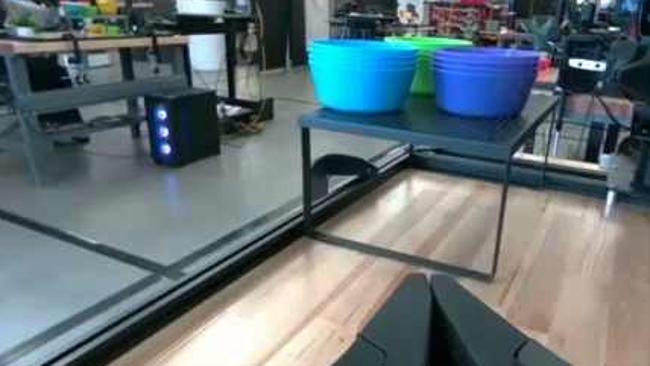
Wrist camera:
Query: So how far away from us is the spot at pixel (325, 96) in this picture?
Result: The camera is 0.55 metres from the spot at pixel (325, 96).
Query: So how far away from us is the spot at pixel (61, 240) in this picture?
Result: The camera is 2.52 metres from the spot at pixel (61, 240).
Query: So how far away from us is the spot at pixel (107, 251) in this picture?
Result: The camera is 2.41 metres from the spot at pixel (107, 251).
Query: So how far away from us is the spot at pixel (498, 105) in this picture?
Result: The camera is 0.53 metres from the spot at pixel (498, 105).
